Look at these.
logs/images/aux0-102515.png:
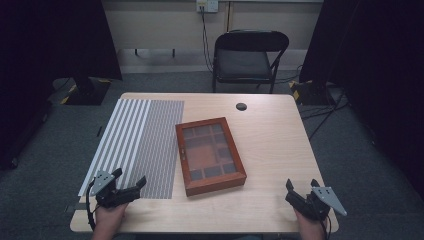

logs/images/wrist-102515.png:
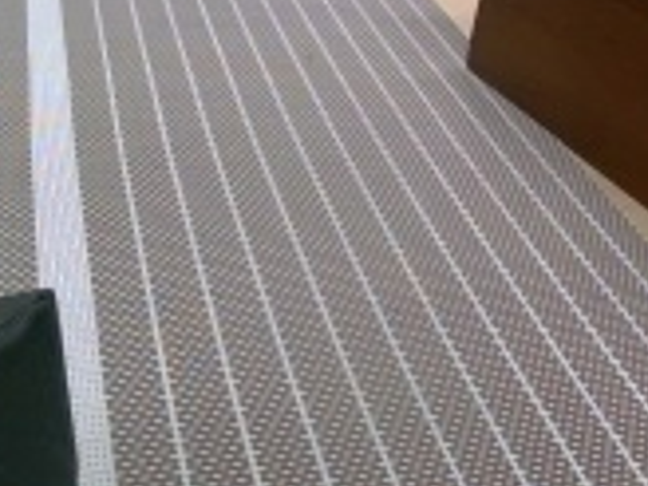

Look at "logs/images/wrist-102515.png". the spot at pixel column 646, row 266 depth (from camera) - 230 millimeters
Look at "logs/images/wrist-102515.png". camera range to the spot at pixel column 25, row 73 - 271 millimeters
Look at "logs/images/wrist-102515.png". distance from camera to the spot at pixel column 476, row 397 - 183 millimeters
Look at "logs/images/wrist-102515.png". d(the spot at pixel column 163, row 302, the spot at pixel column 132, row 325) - 10 millimeters
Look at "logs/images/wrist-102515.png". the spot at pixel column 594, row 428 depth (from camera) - 179 millimeters
